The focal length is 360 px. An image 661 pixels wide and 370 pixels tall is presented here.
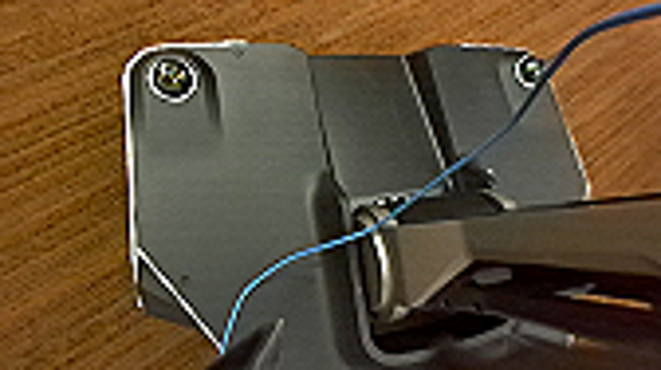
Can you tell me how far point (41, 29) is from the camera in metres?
0.655

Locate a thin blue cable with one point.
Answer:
(419,190)

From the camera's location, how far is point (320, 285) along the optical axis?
0.389 m

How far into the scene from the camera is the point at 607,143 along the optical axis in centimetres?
106.9

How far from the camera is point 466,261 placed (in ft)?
0.960

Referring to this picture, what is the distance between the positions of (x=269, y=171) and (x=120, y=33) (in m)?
0.513

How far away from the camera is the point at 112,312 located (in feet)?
2.018

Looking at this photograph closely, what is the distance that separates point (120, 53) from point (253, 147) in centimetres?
45.4

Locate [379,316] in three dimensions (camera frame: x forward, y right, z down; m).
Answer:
(0.383, 0.053, 0.141)

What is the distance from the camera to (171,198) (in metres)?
0.389

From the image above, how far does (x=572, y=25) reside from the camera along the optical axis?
1.095 metres

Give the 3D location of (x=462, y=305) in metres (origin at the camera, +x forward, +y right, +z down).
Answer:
(0.316, 0.117, 0.106)

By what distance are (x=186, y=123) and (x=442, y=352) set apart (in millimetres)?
397

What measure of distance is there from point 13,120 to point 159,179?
1.437ft

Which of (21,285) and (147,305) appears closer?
(147,305)

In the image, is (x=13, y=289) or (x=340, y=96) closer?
(x=340, y=96)

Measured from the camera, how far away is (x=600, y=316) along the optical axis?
0.215 metres

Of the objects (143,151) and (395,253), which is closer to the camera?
(395,253)
